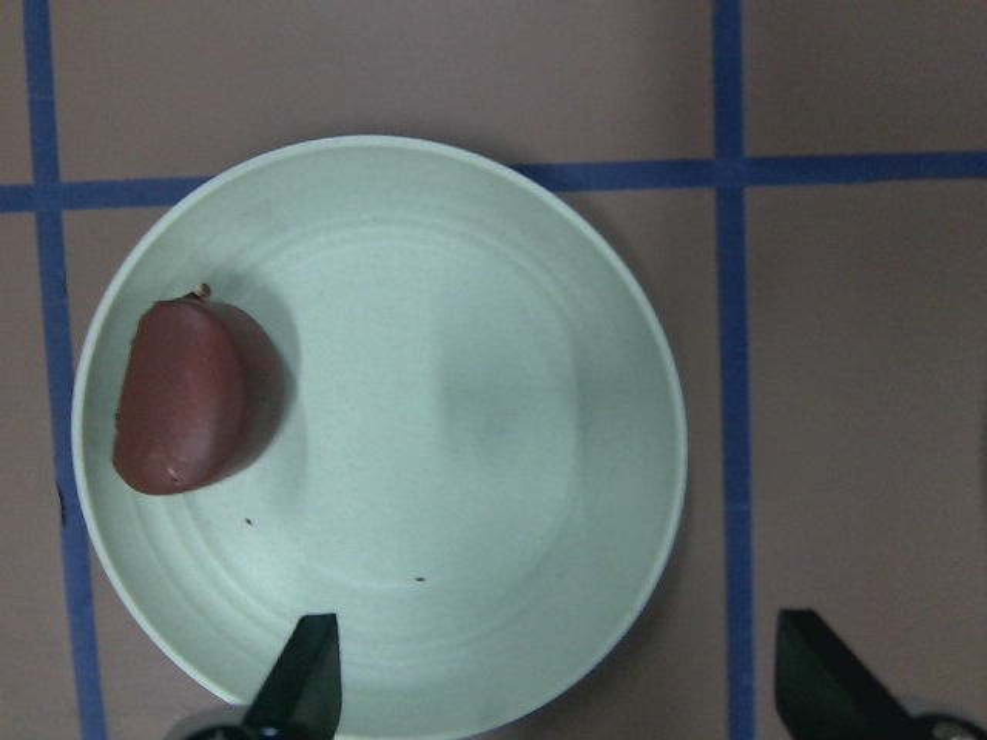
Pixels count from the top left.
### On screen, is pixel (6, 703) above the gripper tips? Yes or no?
No.

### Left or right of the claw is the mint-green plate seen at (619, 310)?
Right.

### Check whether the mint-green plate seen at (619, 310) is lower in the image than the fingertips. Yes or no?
No.

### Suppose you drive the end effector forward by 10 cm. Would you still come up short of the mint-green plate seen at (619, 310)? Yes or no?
No.

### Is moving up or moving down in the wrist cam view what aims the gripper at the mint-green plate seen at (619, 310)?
Up.

